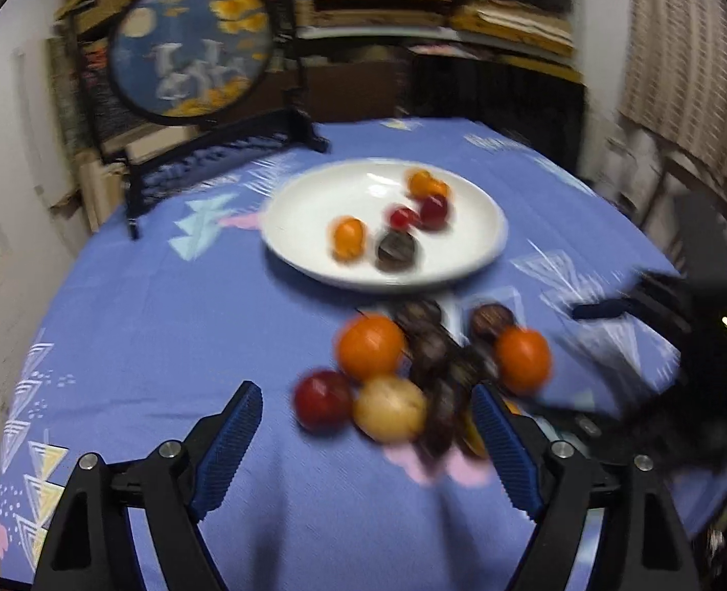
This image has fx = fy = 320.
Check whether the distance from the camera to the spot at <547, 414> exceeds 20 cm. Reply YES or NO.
NO.
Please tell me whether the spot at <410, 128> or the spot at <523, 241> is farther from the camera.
The spot at <410, 128>.
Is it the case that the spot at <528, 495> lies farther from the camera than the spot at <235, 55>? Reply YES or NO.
NO.
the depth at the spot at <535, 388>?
About 17.5 cm.
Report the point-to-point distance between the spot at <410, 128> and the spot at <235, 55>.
About 41.6 cm.
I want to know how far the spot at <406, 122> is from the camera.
About 68.8 cm.
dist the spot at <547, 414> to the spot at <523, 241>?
About 22.7 cm.
